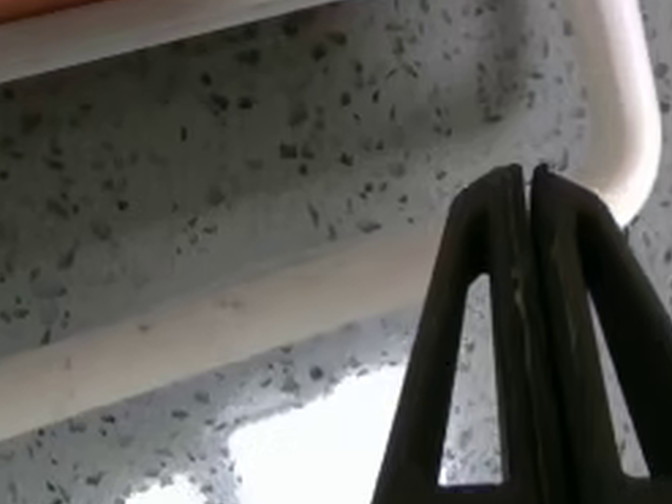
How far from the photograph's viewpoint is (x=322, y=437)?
0.185 m

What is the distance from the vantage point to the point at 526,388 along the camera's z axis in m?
0.088

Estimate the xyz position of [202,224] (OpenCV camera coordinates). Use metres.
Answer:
(-0.025, -0.005, 0.175)

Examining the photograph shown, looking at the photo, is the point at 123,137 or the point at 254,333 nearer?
the point at 254,333

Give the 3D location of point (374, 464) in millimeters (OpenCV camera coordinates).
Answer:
(9, 45, 189)

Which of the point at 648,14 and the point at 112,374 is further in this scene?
the point at 648,14

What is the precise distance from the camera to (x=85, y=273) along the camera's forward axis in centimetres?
17.2

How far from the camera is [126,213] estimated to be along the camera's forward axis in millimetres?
172

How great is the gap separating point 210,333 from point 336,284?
0.020 meters

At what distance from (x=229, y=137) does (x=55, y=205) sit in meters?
0.034

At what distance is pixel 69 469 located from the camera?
177 millimetres

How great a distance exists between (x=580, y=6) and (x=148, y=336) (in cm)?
8.5

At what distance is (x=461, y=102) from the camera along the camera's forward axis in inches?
7.11

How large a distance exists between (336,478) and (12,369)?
0.078 m

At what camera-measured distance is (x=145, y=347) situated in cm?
13.3

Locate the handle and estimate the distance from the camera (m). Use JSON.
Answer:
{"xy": [6, 393], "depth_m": 0.130}

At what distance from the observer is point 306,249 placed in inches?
7.05
